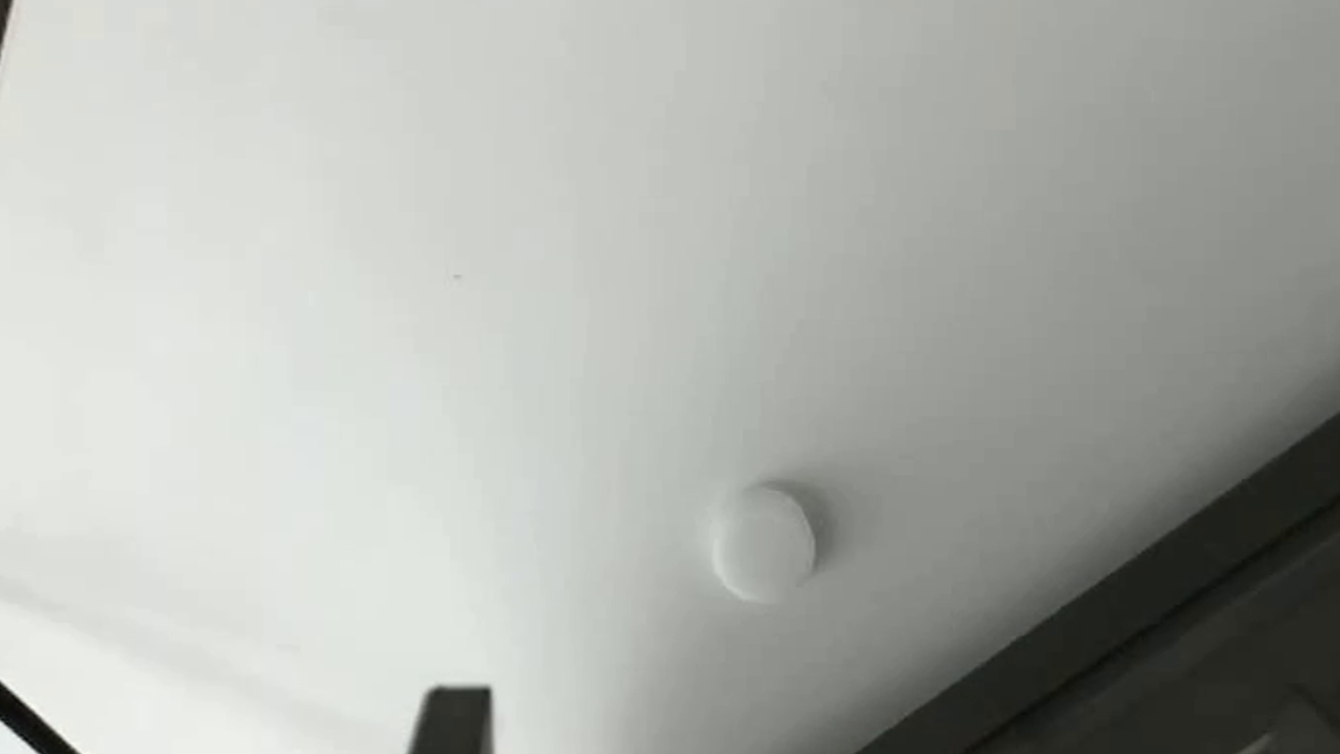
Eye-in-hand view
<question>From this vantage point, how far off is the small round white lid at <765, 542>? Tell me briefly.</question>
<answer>Estimated at 36.6 cm.</answer>
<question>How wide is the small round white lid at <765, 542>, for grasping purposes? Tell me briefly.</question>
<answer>About 2.9 cm.</answer>
